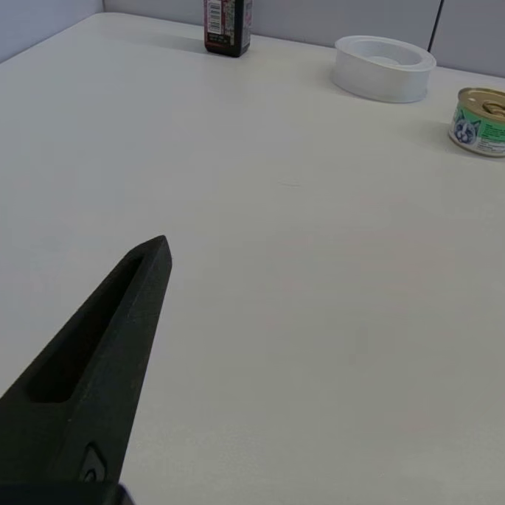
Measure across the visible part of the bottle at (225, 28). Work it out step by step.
Actual size ≈ 4.8 cm
Endpoints: (204, 28), (249, 28)
Size in pixels = 249 - 204 = 45 px
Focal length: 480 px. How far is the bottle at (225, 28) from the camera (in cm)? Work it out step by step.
Depth = focal length × actual size / size in pixels = 480 × 4.8 / 45 = 51.2 cm
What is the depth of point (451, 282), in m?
0.278
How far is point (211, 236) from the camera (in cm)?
28.1
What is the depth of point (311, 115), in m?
0.429
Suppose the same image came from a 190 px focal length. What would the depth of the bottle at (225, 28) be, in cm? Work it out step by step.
Depth = focal length × actual size / size in pixels = 190 × 4.8 / 45 = 20.3 cm
